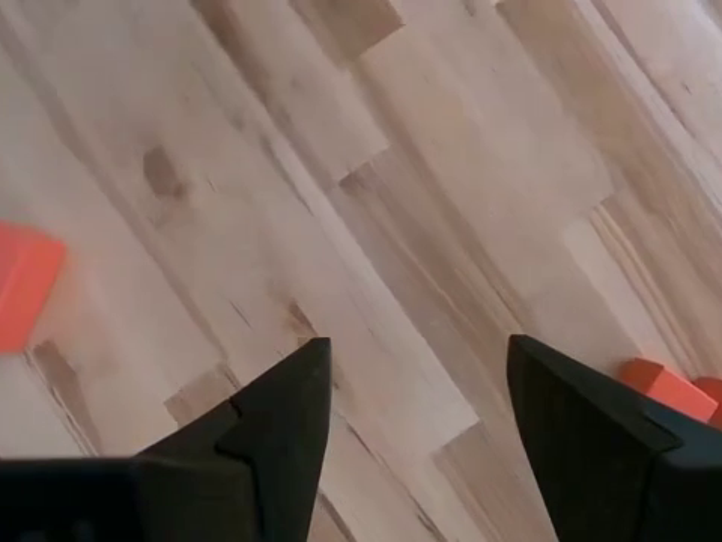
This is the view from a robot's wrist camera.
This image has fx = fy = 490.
Q1. Ranking the spot at pixel (482, 74) and the spot at pixel (301, 465) by distance from the camera, which comes out farther?
A1. The spot at pixel (482, 74)

Q2. camera distance: the spot at pixel (330, 452) less than the spot at pixel (683, 435)? Reply YES or NO.
A2. NO

Q3. Does the spot at pixel (208, 36) sit beyond the 60 cm mark from the camera? Reply YES or NO.
A3. NO

Q4. Find the depth of the spot at pixel (635, 196). Give it in cm.
A4. ~25.1 cm

Q5. distance camera the spot at pixel (542, 264)
Give it in cm.
A5. ~25.3 cm

